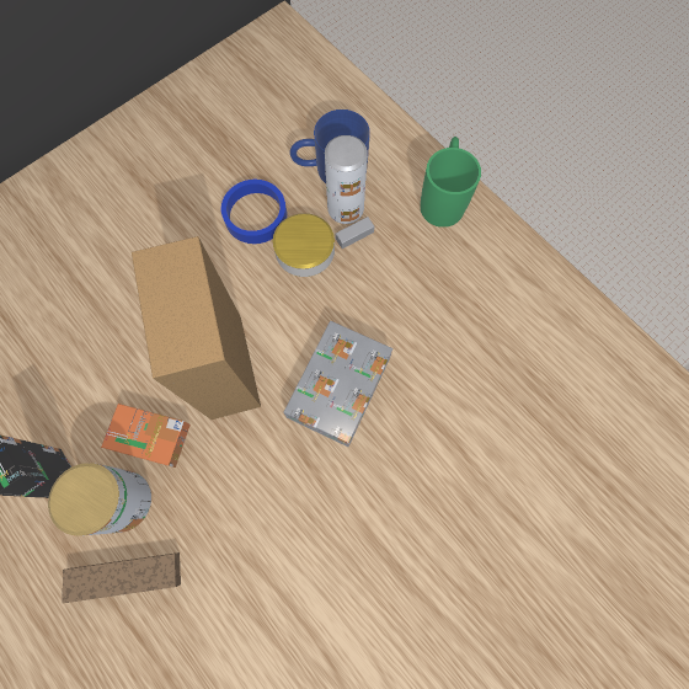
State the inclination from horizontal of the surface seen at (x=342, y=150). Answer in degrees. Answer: approximately 0 degrees
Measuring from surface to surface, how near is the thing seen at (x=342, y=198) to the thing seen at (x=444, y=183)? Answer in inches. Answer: approximately 3 inches
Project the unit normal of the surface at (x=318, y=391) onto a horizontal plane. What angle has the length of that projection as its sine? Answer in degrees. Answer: approximately 0 degrees
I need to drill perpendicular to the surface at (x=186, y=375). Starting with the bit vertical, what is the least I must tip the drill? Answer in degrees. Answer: approximately 89 degrees
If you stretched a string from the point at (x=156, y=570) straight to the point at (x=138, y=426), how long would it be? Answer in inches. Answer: approximately 7 inches
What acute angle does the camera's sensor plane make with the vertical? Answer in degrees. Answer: approximately 73 degrees
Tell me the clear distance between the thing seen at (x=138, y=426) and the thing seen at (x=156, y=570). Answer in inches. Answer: approximately 4 inches
